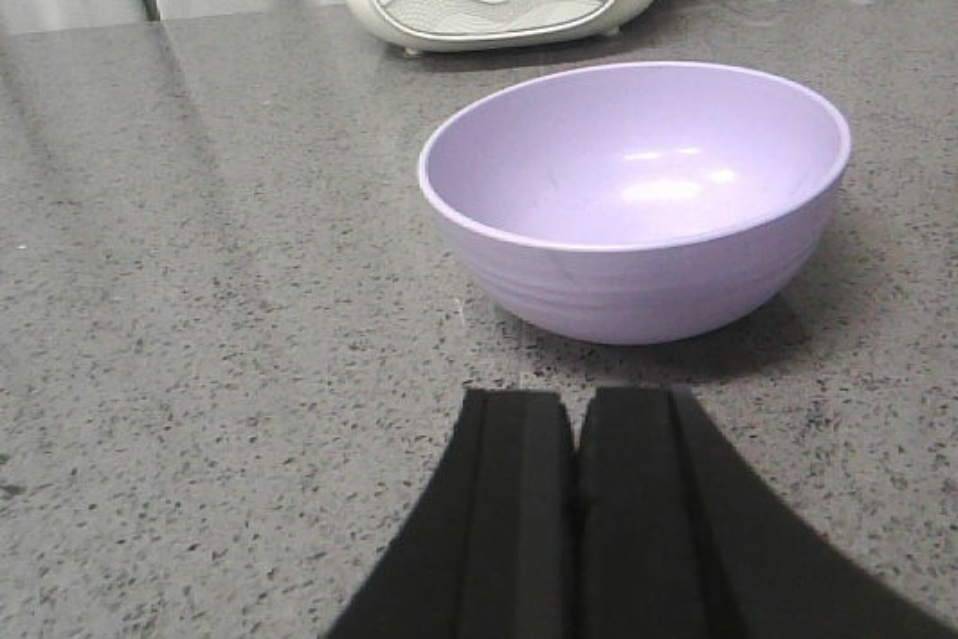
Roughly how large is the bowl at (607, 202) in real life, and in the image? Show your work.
Actual size: about 11.3 cm
Edge pixels: (429, 202), (832, 202)
Apparent size = 832 - 429 = 403 px
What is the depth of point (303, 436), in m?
0.258
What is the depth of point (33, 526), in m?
0.238
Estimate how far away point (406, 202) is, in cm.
38.2
